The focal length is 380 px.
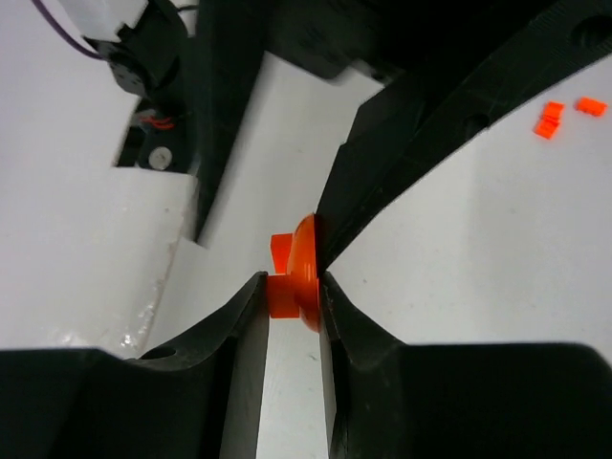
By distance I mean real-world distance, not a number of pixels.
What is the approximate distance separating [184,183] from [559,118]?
1.333 feet

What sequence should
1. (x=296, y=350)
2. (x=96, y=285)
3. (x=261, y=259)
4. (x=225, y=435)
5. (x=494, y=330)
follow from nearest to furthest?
(x=225, y=435) → (x=494, y=330) → (x=296, y=350) → (x=261, y=259) → (x=96, y=285)

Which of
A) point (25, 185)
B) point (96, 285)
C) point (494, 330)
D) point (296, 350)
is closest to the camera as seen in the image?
point (494, 330)

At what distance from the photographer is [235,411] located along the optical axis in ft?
0.267

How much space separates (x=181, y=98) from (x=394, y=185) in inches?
15.31

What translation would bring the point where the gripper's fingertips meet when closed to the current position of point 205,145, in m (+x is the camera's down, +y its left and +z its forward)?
(-0.043, 0.024, -0.043)

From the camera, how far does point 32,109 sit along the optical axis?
21.71 inches

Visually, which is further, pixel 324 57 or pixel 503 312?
pixel 503 312

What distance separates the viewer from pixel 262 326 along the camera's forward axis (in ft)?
0.417

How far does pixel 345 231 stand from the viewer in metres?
0.130

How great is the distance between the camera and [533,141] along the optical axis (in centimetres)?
36.6

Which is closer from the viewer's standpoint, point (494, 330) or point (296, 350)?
point (494, 330)

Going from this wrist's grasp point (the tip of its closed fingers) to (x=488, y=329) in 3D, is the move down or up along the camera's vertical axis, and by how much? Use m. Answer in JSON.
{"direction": "down", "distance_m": 0.066}

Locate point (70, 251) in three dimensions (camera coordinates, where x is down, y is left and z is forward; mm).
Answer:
(23, 293, 462)

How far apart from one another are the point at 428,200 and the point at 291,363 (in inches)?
8.21

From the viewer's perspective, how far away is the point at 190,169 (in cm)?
45.2

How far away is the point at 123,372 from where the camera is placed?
4.0cm

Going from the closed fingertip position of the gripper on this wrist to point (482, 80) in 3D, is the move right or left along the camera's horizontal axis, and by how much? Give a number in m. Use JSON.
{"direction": "right", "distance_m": 0.048}

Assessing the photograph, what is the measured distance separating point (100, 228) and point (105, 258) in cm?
4.1

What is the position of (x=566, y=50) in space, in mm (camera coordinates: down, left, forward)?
(-40, -57, 82)

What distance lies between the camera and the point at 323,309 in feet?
0.377

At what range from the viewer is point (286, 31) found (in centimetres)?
12.6

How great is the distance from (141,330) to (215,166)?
360mm

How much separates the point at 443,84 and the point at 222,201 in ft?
1.169

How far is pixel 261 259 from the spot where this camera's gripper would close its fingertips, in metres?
0.254

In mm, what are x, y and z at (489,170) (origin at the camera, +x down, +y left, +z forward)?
(-60, -177, 368)
